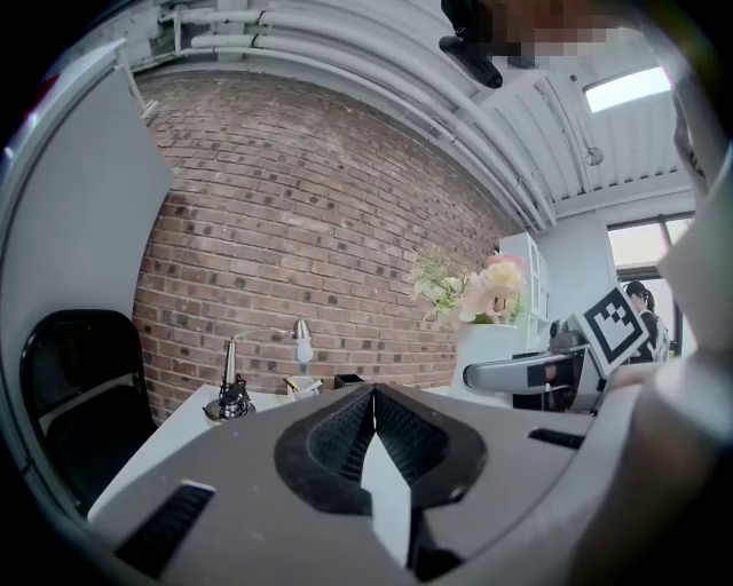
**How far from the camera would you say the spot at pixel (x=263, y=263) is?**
23.5 in

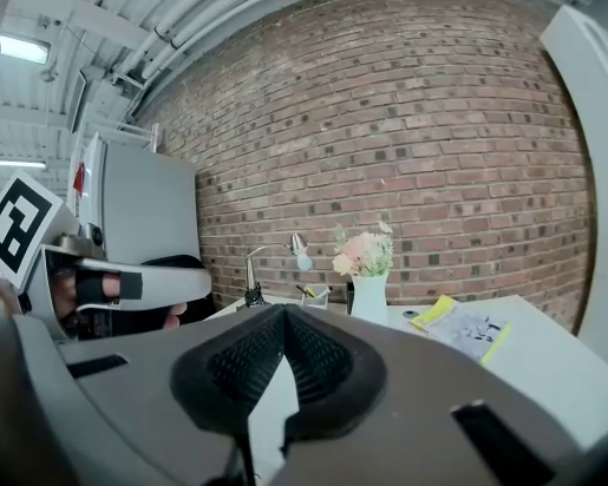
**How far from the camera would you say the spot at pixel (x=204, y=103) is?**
34.4 in

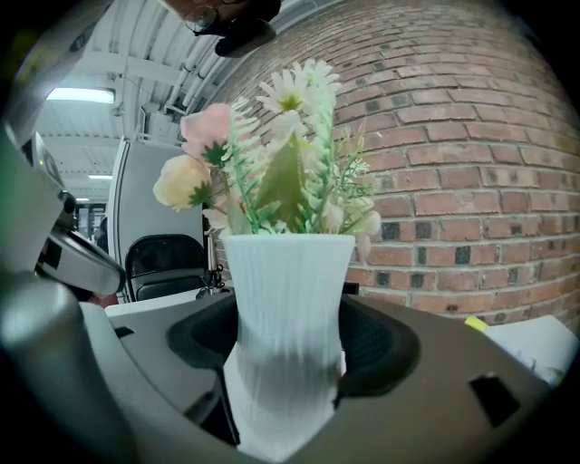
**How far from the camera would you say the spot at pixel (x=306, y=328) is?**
2.3 in

